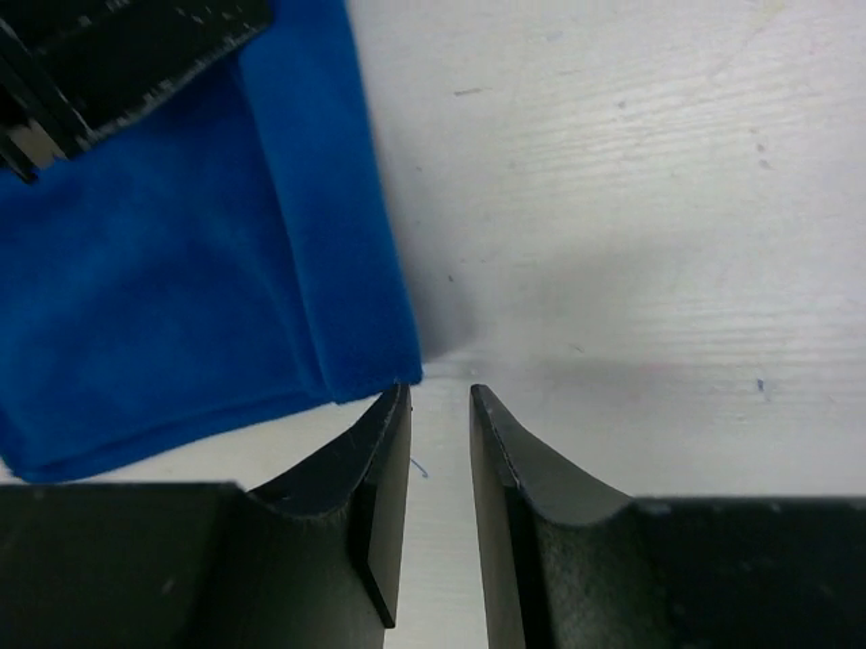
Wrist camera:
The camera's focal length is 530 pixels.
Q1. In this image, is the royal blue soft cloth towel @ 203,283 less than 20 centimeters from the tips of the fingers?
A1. Yes.

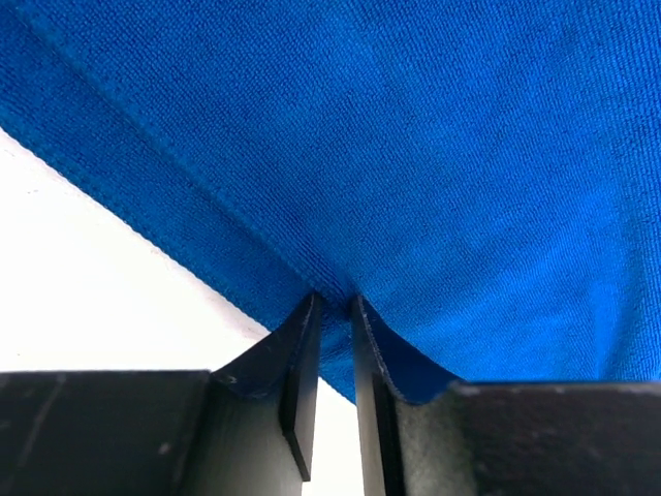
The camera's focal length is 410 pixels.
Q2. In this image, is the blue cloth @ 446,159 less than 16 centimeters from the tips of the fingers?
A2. Yes.

